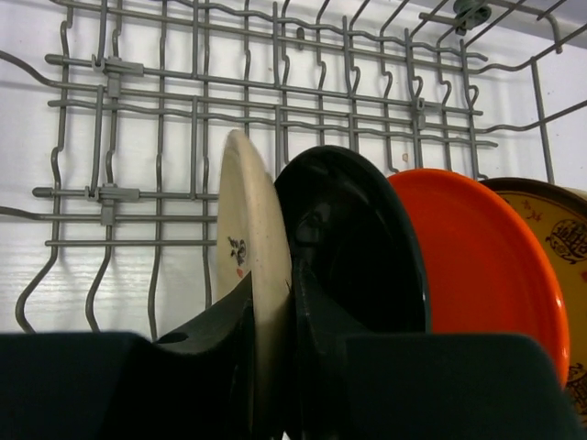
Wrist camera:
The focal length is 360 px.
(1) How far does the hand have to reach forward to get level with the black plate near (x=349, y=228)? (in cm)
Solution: Looks like 1.6 centimetres.
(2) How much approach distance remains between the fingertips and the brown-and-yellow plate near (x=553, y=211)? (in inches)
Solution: The brown-and-yellow plate near (x=553, y=211): 1.8 inches.
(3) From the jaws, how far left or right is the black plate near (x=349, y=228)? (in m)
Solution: 0.028 metres to the right to line up with the black plate near (x=349, y=228).
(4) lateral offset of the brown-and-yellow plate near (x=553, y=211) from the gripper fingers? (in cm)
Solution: My estimate is 14.3 centimetres to the right.
